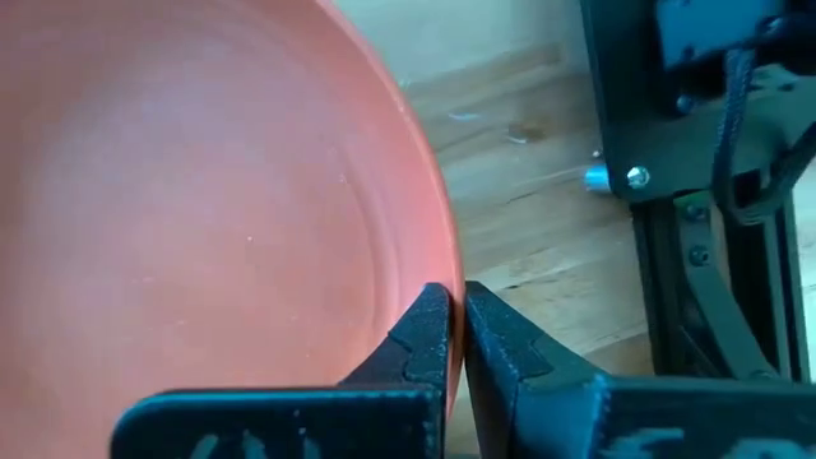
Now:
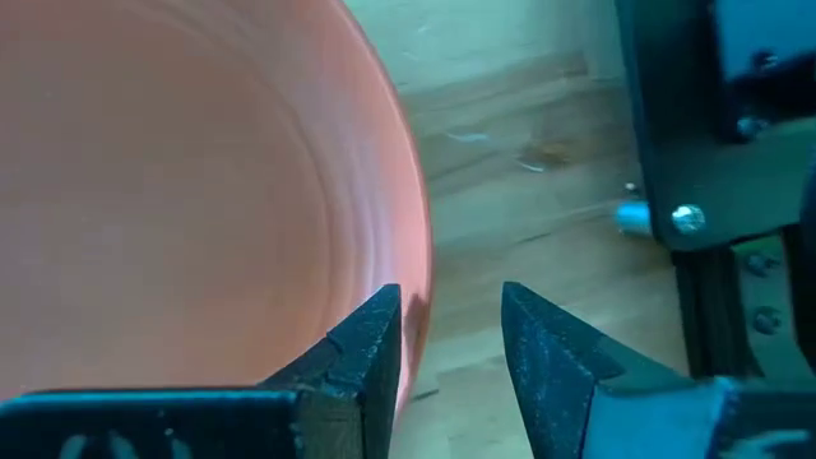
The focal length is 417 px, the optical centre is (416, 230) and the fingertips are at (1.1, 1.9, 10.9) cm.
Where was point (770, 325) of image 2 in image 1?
[701, 259]
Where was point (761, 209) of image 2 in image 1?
[695, 168]
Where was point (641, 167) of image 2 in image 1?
[602, 138]
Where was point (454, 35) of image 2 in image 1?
[451, 32]
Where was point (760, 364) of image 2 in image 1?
[694, 290]
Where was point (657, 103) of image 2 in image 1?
[612, 87]
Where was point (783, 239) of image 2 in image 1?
[712, 192]
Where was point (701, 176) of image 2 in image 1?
[649, 144]
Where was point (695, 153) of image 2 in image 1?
[643, 126]
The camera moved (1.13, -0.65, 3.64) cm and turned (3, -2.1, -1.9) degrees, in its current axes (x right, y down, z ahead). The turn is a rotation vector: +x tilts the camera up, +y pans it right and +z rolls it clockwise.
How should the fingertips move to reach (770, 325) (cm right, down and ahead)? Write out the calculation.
Same point in image 1: (701, 259)
Lens distortion: small
Corrected for the turn = (701, 259) rotated by (-3, 2.1, 1.9) degrees = (724, 292)
Parallax in x = 724 − 770 = -46 px
Pixels from centre = 724 − 416 = 308 px
Depth = (focal length × move right − pixels from centre × move ahead) ÷ parallax = (417 × 1.13 − 308 × 3.64) ÷ (-46) = (471.21 − 1121.12) ÷ (-46) = -649.91 ÷ (-46) = 14.1 cm
Right of the camera ≈ 12.1 cm
Down from the camera ≈ 3.3 cm
From the fingertips = (right, down, depth) − fingertips = (12.1, 3.3, 14.1) − (1.1, 1.9, 10.9) = (11.0, 1.4, 3.2) cm
Between the fingers? no
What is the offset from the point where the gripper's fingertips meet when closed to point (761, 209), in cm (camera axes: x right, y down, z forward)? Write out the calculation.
Same point in image 1: (695, 168)
Lens distortion: small
Corrected for the turn = (695, 168) rotated by (-3, 2.1, 1.9) degrees = (718, 199)
Parallax in x = 718 − 761 = -43 px
Pixels from centre = 718 − 416 = 302 px
Depth = (focal length × move right − pixels from centre × move ahead) ÷ parallax = (417 × 1.13 − 302 × 3.64) ÷ (-43) = (471.21 − 1099.28) ÷ (-43) = -628.07 ÷ (-43) = 14.6 cm
Right of the camera = (x − centre x) × depth ÷ focal length = (761 − 416) × 14.6 ÷ 417 = 12.1 cm
Down from the camera = (y − centre y) × depth ÷ focal length = (209 − 230) × 14.6 ÷ 417 = -0.7 cm
From the fingertips = (right, down, depth) − fingertips = (12.1, -0.7, 14.6) − (1.1, 1.9, 10.9) = (11.0, -2.6, 3.7) cm
Between the fingers? no
